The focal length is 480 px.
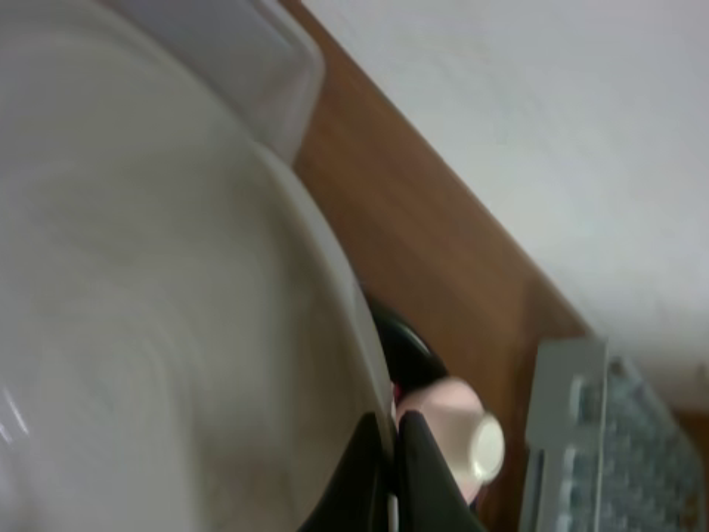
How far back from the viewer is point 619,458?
0.663 metres

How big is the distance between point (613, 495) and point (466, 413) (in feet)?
1.196

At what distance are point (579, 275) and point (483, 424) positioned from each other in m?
0.414

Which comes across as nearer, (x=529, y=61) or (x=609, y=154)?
(x=529, y=61)

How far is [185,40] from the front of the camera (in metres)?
0.380

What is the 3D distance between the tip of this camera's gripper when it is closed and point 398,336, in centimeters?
38.0

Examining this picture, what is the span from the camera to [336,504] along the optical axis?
0.061 meters

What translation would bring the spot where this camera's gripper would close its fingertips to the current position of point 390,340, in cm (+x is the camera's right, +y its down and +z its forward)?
(2.8, 3.9, 37.4)

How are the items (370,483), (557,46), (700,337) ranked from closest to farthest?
1. (370,483)
2. (557,46)
3. (700,337)

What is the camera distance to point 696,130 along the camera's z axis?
0.466m

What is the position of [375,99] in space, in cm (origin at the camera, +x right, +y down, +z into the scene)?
(2.5, -19.0, 54.8)

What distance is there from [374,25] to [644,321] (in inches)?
25.59

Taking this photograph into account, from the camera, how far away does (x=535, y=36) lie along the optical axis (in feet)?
1.459

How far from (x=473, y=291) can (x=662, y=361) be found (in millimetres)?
524

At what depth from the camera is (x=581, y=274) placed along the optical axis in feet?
2.388

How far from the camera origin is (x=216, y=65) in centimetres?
39.2

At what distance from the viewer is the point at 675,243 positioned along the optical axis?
0.605 metres

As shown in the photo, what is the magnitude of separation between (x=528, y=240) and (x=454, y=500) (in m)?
0.690

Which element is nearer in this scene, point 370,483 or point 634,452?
point 370,483

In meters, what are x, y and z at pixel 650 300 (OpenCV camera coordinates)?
(0.473, 0.056, 0.723)

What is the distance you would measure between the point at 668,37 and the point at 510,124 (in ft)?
0.572

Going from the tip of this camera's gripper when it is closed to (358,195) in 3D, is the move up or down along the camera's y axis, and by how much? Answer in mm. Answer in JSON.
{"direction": "up", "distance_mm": 106}

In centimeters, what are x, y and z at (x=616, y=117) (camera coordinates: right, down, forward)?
(27.9, -15.8, 48.6)

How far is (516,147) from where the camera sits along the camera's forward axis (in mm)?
562

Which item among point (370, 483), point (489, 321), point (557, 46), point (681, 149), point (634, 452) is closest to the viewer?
point (370, 483)

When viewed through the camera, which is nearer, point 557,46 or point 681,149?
point 557,46

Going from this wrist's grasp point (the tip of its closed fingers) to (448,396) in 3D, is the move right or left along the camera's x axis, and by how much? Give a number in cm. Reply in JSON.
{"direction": "right", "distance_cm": 8.2}
